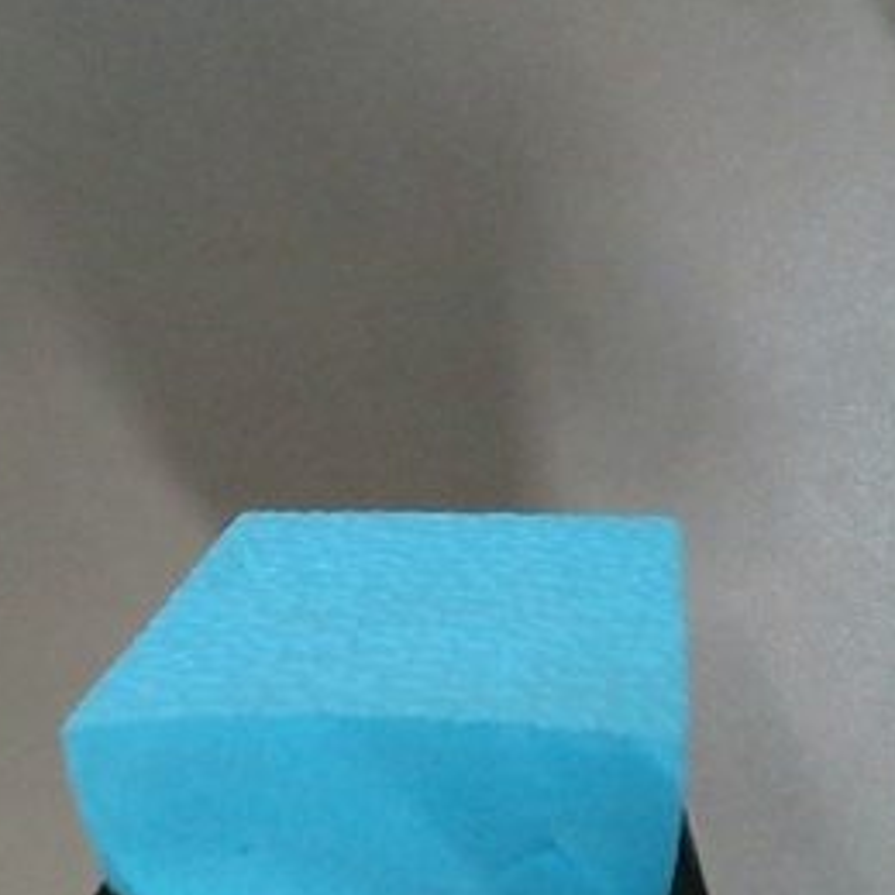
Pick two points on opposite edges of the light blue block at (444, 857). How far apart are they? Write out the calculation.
True span ≈ 5.4 cm
Endpoints: (101, 857), (672, 857)
Span in pixels = 672 - 101 = 571 px
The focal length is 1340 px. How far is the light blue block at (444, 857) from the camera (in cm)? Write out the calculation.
Depth = focal length * true span / span in pixels = 1340 * 5.4 / 571 = 12.7 cm
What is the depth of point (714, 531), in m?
0.25
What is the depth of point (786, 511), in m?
0.25
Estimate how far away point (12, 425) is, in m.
0.27
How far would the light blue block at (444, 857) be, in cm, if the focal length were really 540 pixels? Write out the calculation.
Depth = focal length * true span / span in pixels = 540 * 5.4 / 571 = 5.1 cm
